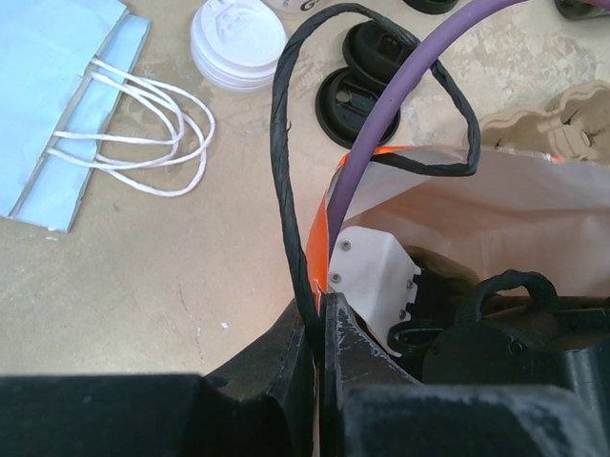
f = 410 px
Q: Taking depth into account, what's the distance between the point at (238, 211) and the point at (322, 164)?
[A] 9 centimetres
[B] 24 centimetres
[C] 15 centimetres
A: A
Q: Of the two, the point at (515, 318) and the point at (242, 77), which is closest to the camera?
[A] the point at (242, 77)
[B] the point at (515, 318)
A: B
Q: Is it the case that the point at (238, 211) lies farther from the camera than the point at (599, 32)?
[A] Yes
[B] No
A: B
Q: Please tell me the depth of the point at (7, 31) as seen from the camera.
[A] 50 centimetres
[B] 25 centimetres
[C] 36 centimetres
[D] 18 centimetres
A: C
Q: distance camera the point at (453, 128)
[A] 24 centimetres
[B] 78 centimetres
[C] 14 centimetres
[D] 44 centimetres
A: D
